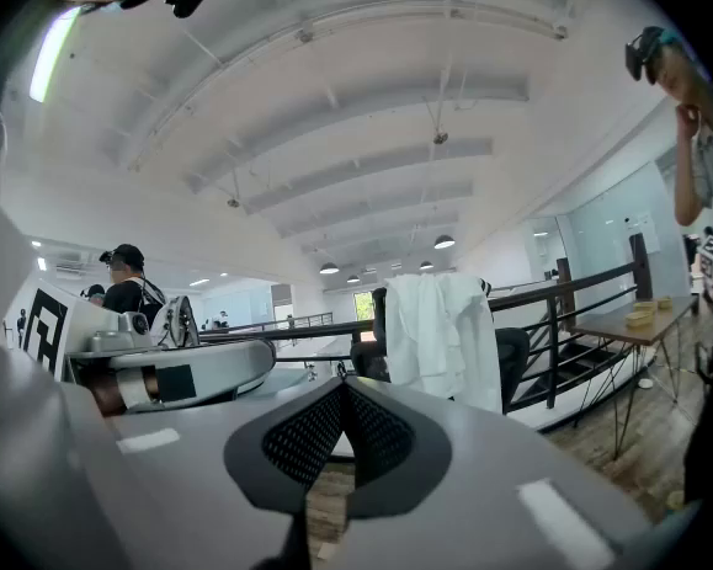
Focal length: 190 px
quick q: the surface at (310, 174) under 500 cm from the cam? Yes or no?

yes

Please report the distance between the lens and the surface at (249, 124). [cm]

Looks like 187.2 cm.

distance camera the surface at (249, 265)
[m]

Approximately 4.283 m.

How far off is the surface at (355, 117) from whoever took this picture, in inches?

Roughly 81.5 in from the viewpoint.

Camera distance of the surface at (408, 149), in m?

The camera is 2.968 m from the surface at (408, 149).

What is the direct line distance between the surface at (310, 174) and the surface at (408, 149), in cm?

I get 191.7 cm.

